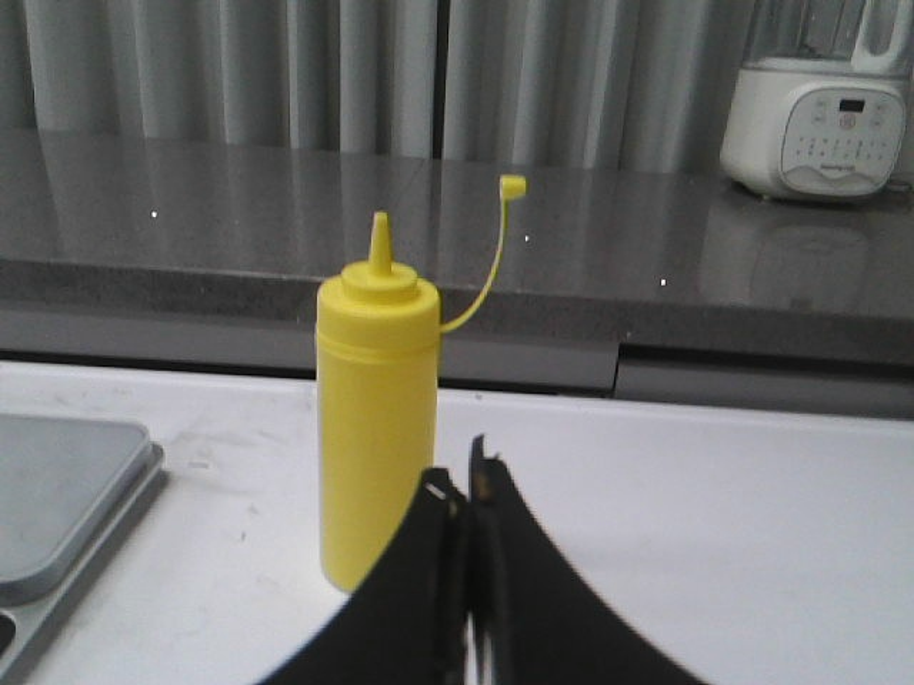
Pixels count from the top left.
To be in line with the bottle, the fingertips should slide 1.5 inches left.
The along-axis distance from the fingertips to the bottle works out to 8.1 inches.
